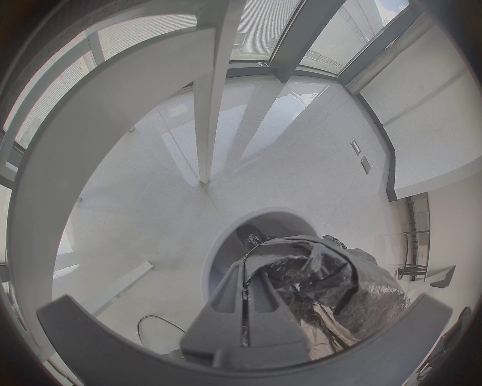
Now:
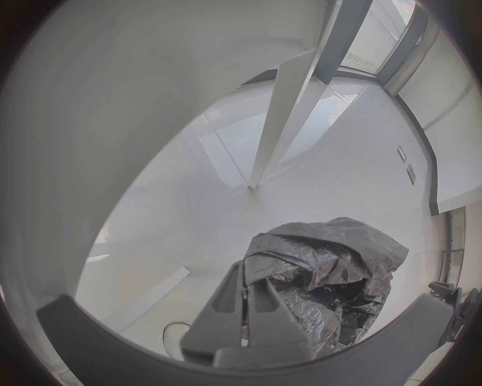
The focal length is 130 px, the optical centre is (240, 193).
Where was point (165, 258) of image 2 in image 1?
[128, 255]
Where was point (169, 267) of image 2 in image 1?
[133, 263]
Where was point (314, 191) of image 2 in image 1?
[264, 184]
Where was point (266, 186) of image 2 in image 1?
[217, 180]
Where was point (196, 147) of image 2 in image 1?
[152, 146]
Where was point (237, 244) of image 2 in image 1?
[192, 236]
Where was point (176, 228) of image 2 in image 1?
[136, 225]
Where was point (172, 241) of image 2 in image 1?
[133, 237]
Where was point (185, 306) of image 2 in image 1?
[153, 300]
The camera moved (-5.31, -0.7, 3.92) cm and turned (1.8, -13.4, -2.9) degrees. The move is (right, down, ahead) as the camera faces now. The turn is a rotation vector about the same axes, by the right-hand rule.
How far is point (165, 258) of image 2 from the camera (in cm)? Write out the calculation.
Same point in image 1: (128, 255)
Lens distortion: too large to triangulate
Depth by eye: about 32.7 cm
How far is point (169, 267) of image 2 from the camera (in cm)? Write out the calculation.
Same point in image 1: (133, 263)
Lens distortion: too large to triangulate
Depth by eye: about 32.1 cm
